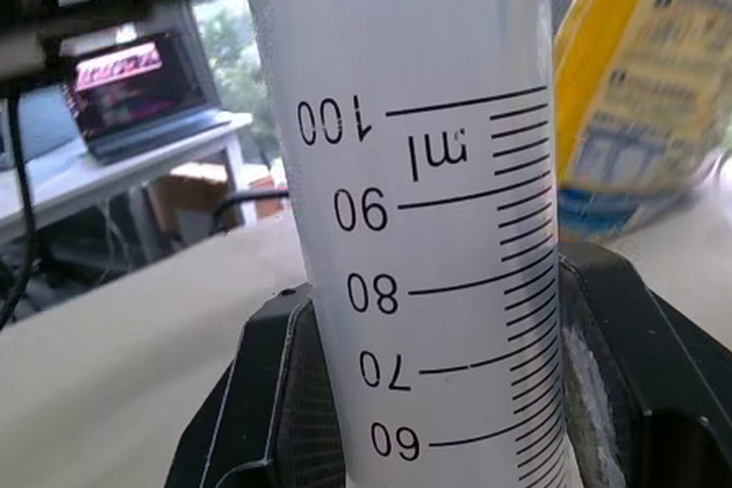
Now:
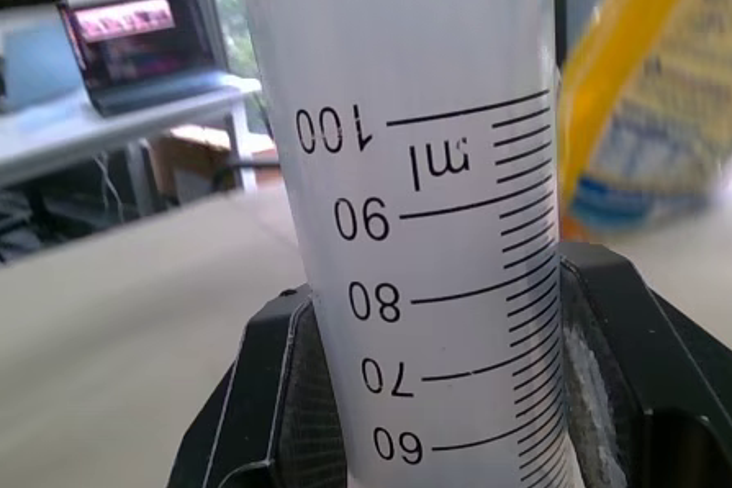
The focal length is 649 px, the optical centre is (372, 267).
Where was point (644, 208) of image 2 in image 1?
[626, 210]
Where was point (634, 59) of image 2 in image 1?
[599, 72]
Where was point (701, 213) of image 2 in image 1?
[680, 210]
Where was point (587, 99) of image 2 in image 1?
[558, 113]
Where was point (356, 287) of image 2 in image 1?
moved
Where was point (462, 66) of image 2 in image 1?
moved
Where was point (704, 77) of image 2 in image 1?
[668, 82]
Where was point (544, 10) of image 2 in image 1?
on the gripper
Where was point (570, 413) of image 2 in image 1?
on the gripper
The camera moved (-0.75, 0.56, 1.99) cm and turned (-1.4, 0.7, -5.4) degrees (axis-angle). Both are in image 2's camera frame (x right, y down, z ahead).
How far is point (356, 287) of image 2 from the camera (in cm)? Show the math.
Match in image 1: it moved, so can't triangulate
Estimated depth ≈ 7.4 cm
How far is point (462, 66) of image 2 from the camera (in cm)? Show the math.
Match in image 1: it moved, so can't triangulate
Estimated depth ≈ 6.5 cm
